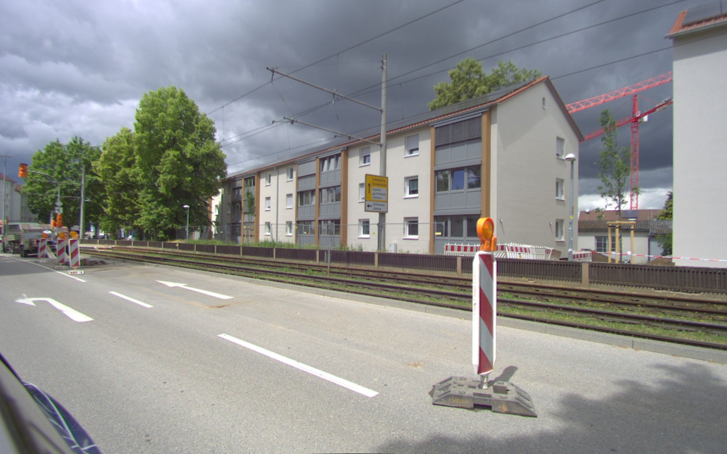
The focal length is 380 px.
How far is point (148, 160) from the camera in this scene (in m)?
40.5

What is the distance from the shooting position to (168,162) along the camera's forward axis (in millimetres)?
39197

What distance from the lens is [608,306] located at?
8509mm

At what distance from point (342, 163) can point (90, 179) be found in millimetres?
43685

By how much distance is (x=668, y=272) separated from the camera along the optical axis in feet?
31.0

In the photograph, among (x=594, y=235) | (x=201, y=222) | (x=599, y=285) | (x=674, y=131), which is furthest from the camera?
(x=201, y=222)

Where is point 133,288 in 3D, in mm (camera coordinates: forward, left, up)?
(10570, 6282, -1717)

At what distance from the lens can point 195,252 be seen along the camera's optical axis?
3037 cm

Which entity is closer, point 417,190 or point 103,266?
point 103,266

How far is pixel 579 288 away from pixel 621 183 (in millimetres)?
4862

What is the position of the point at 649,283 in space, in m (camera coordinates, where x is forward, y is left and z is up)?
(9.71, -7.50, -1.45)

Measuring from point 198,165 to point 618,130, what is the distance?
134 ft

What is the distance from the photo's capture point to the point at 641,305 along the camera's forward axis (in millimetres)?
7897

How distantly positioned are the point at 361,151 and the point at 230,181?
2598cm

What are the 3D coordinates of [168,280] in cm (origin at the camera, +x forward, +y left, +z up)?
(1218, 611, -173)

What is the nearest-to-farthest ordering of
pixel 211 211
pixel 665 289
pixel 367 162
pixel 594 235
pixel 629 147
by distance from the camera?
1. pixel 665 289
2. pixel 629 147
3. pixel 367 162
4. pixel 594 235
5. pixel 211 211

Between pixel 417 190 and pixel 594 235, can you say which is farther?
pixel 594 235

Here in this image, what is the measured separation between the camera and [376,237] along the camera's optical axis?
1048 inches

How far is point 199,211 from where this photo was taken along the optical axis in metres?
43.0

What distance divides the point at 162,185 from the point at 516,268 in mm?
37229

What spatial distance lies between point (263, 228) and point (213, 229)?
1595 cm

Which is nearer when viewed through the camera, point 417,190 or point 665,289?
point 665,289

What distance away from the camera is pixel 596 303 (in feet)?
27.8
